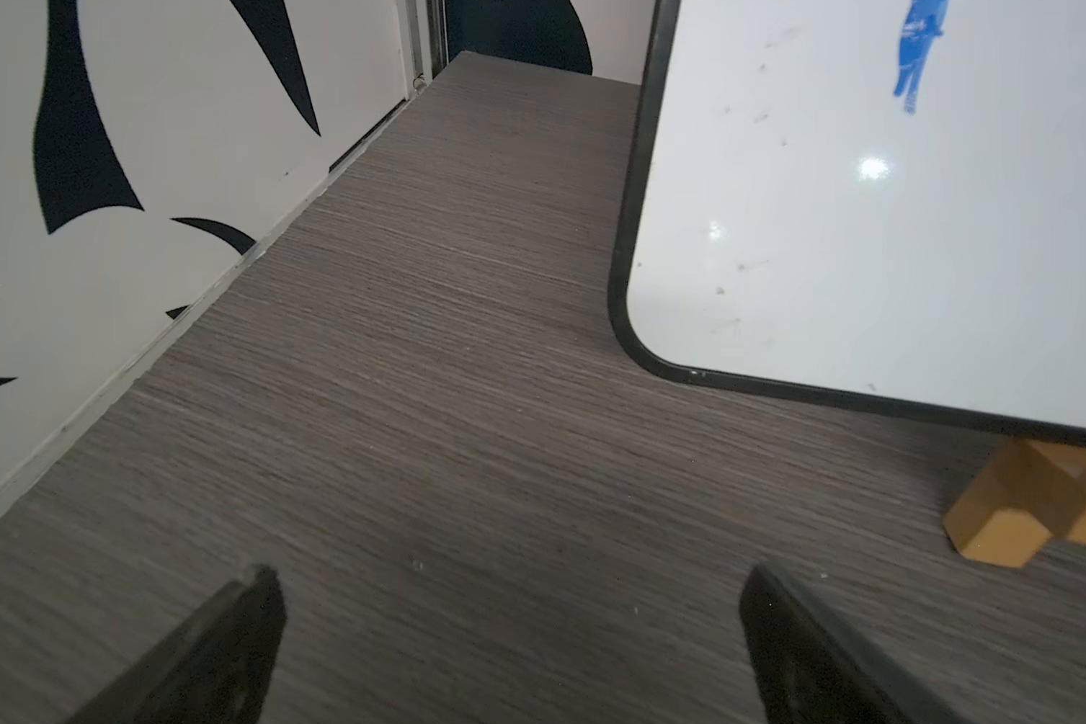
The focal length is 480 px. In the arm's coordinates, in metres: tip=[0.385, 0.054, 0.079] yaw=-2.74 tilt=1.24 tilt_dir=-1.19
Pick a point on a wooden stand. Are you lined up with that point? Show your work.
Wooden stand: pixel (1049, 489)
Going straight down, the gripper lands at: (489, 669)
Error right in the image ≈ 0.156 m
Error up in the image ≈ 0.032 m
Image right, in the arm's axes = (cos(yaw), sin(yaw)) = (cos(-2.74), sin(-2.74)) = (-0.920, -0.391)
Image up, in the arm's axes = (-sin(yaw), cos(yaw)) = (0.391, -0.920)
Move = error right * image right + error up * image up = 0.156 * (-0.920, -0.391) + 0.032 * (0.391, -0.920) = (-0.131, -0.090) m
New position = tip + move = (0.385, 0.054) + (-0.131, -0.090) = (0.254, -0.036) m
Length of the move = sqrt((-0.131)^2 + (-0.090)^2) = 0.159 m
Lined up (within 0.02 m)? 0.159 >= 0.02, so no
